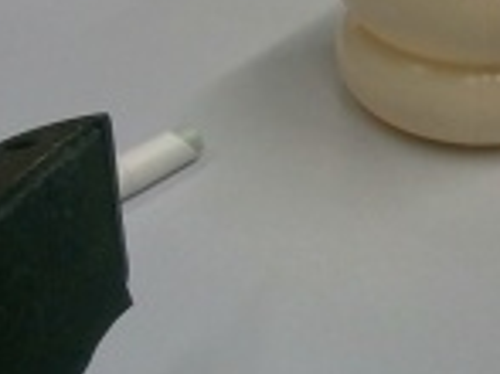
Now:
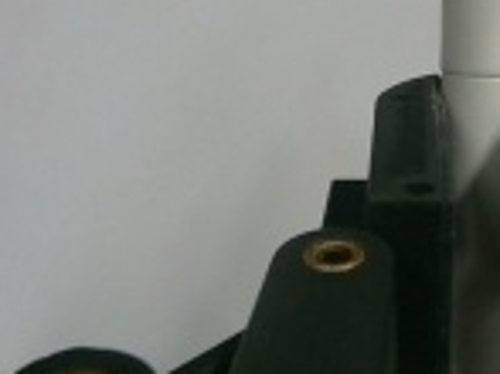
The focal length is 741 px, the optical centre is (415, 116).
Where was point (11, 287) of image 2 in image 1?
out of view
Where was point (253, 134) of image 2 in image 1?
out of view
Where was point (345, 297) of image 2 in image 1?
on the gripper
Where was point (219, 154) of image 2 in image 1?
out of view
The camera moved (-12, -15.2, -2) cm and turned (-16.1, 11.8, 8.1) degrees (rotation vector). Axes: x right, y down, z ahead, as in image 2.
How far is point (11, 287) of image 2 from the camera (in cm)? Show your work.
In image 1: out of view, so can't triangulate
Estimated depth ≈ 27.7 cm
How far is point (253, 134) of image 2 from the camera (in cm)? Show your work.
In image 1: out of view, so can't triangulate
Estimated depth ≈ 33.1 cm
